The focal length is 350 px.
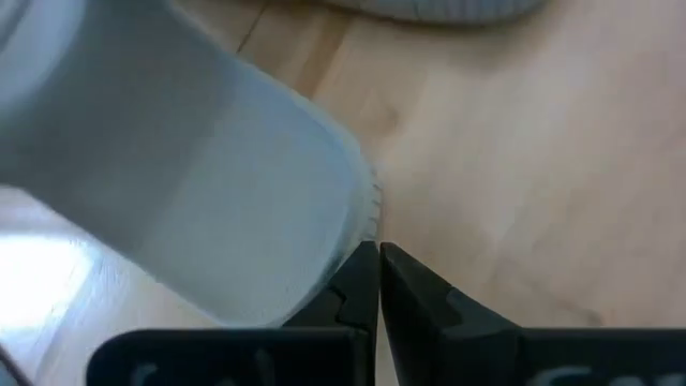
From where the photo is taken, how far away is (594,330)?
0.035m

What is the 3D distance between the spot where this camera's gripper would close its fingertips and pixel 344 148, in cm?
4.5

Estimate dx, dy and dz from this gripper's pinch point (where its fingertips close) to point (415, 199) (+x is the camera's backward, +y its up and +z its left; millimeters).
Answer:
(-12, 18, -14)

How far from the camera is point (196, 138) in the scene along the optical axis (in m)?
0.147

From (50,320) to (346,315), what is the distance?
0.163 m

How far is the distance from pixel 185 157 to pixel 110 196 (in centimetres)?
4.1

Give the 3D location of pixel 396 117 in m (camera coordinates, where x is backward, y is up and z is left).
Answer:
(-0.129, 0.029, -0.019)

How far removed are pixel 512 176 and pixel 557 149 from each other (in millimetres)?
17

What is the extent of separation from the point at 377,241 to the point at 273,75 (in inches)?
3.26

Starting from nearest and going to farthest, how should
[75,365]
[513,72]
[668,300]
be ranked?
[668,300] < [513,72] < [75,365]

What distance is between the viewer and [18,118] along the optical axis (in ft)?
0.539

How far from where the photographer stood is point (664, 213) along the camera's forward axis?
10.1 centimetres

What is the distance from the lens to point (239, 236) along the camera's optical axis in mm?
139

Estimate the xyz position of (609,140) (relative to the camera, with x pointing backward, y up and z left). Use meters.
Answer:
(-0.109, 0.018, -0.084)

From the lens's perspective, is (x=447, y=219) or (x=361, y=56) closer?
(x=447, y=219)

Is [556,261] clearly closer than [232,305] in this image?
Yes

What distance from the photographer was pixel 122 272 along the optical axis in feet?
0.487

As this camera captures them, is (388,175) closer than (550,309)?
No

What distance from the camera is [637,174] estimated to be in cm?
10.5

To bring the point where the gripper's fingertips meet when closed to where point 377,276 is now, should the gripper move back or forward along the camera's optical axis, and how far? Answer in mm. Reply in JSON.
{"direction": "back", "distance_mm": 27}

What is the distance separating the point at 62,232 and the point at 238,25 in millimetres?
125

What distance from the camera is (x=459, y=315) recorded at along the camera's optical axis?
0.203 ft

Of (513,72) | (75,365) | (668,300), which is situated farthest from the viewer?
(75,365)

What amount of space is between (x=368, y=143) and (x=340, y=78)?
0.099 ft

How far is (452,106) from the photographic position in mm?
125

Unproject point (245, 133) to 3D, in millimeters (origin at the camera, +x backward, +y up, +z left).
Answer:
(-143, 26, 41)

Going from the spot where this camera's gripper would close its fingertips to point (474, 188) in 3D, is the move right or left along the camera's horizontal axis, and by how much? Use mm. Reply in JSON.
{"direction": "right", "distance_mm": 33}
